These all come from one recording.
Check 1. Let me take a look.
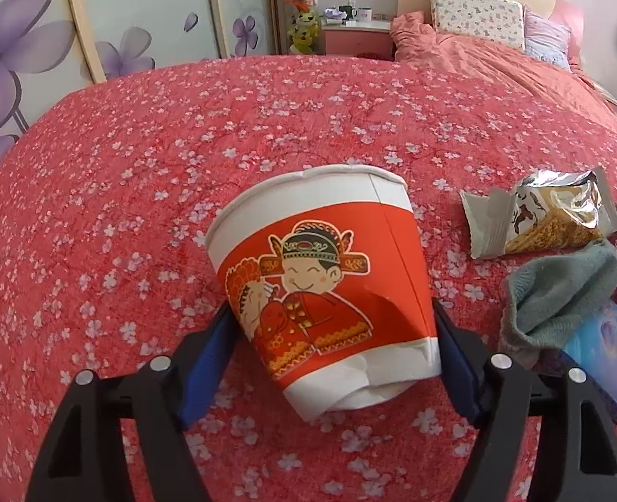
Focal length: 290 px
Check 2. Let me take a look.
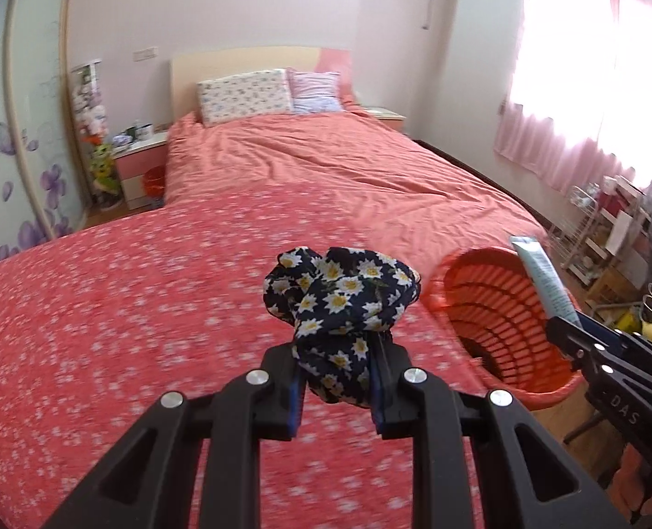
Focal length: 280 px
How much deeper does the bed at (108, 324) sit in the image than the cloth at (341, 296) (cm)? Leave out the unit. 15.0
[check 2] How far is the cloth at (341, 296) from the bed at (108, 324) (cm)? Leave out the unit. 30.0
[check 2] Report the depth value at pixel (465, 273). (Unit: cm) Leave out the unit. 42.7
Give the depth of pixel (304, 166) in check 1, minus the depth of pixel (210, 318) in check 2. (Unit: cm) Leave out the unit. -9.3
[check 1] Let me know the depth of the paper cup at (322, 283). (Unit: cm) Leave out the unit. 8.5
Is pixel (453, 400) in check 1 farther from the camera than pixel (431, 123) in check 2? no
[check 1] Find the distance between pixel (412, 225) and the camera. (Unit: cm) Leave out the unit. 9.9
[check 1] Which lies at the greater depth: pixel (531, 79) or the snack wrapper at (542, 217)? pixel (531, 79)
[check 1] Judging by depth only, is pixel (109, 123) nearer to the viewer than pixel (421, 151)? no
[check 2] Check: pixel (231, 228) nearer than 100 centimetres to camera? yes
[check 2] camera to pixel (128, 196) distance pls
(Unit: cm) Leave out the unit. 160.3
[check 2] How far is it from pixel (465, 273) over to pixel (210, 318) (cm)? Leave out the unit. 38.2
